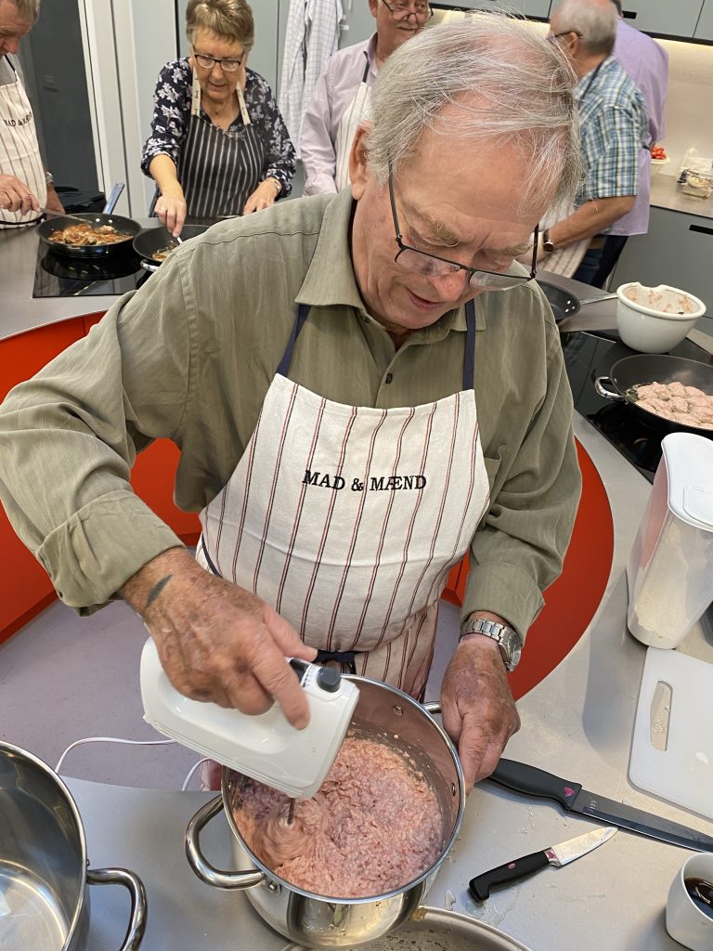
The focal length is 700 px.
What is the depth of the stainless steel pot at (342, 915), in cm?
68.1
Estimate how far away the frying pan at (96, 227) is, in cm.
240.2
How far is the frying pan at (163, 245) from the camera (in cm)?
231.6
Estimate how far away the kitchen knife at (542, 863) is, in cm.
82.9
